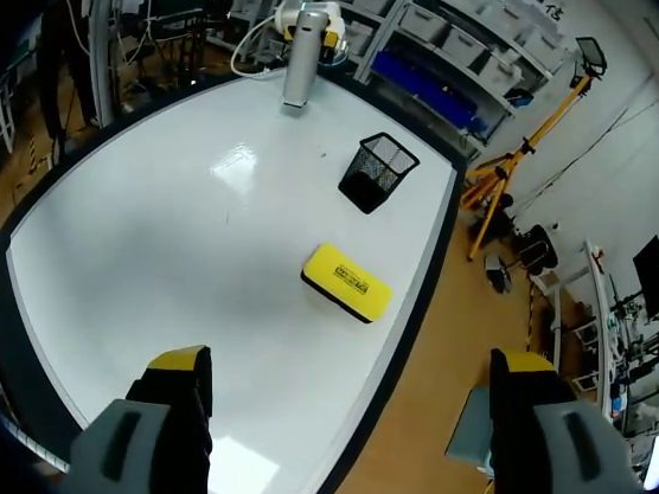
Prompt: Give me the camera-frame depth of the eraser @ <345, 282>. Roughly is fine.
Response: 0.29 m or so.

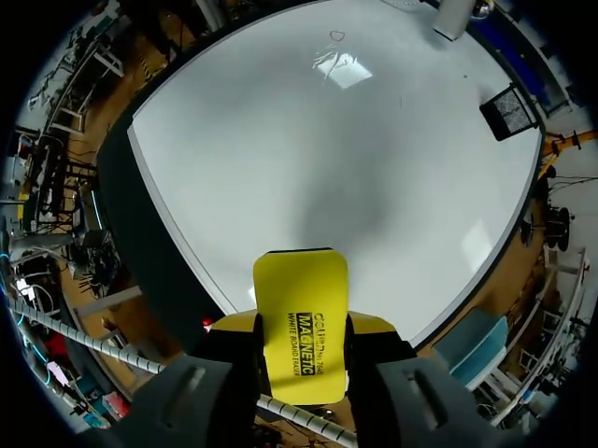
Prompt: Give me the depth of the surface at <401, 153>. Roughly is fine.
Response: 0.20 m or so.

